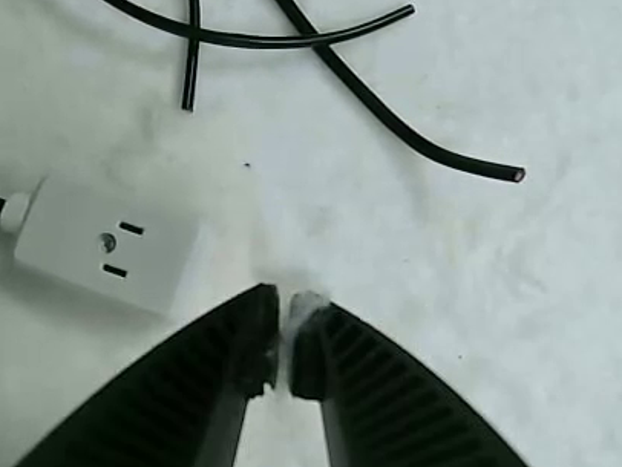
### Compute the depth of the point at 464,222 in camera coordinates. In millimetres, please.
207 mm

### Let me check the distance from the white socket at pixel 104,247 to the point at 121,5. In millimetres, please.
74 mm

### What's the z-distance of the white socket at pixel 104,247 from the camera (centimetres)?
18.5 cm

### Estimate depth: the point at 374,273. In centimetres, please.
20.4 cm

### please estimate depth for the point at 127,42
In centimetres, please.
21.3 cm

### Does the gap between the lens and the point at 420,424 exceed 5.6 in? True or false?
false

